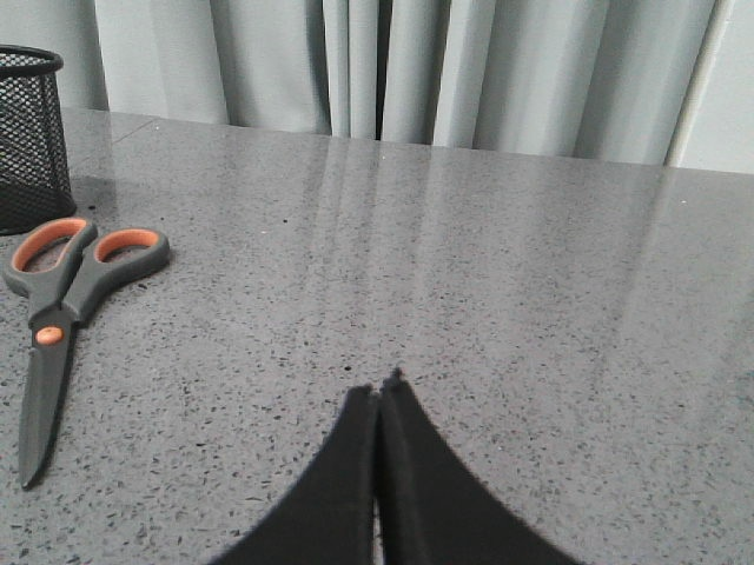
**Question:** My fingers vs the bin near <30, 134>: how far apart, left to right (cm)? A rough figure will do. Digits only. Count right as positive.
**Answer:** -21

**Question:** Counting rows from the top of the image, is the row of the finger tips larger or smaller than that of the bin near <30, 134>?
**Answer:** larger

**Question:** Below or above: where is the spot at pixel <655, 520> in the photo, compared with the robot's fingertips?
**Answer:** below

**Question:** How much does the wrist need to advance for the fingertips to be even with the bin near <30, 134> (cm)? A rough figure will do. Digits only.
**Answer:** 26

